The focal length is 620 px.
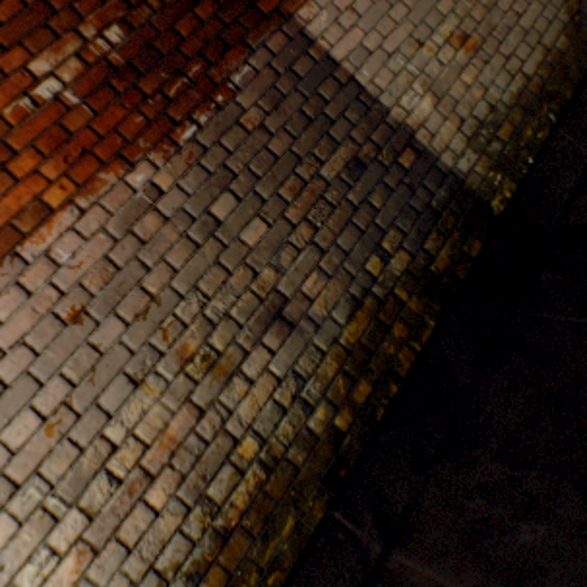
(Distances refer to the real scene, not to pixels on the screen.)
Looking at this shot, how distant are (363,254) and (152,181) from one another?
107cm

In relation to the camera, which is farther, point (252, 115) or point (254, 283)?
point (252, 115)

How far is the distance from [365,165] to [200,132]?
2.86 ft

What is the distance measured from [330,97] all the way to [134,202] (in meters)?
1.22

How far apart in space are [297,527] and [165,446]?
629mm

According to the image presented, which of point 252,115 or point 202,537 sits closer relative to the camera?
point 202,537

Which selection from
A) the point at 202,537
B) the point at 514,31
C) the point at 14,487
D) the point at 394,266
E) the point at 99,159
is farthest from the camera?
the point at 514,31

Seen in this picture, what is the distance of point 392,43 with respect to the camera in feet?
11.3

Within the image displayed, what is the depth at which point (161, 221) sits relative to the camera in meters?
2.70

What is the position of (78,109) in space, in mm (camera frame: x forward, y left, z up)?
(2656, 965, 831)

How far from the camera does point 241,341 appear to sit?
107 inches

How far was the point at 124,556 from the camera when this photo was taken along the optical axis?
7.70 ft

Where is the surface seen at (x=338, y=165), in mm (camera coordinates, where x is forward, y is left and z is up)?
(3115, -220, 664)

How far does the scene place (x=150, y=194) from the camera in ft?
8.87

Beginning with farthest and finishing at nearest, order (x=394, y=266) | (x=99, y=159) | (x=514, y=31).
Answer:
(x=514, y=31) > (x=394, y=266) > (x=99, y=159)

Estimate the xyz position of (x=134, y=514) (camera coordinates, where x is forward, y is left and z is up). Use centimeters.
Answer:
(239, 60, -81)

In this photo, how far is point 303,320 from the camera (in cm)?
284

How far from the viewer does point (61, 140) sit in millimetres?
2596

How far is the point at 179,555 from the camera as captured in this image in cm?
242

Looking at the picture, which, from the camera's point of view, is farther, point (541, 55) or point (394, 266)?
point (541, 55)

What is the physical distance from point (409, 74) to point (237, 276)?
1624mm

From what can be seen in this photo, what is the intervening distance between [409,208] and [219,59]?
1.23 metres

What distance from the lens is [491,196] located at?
3.43 m
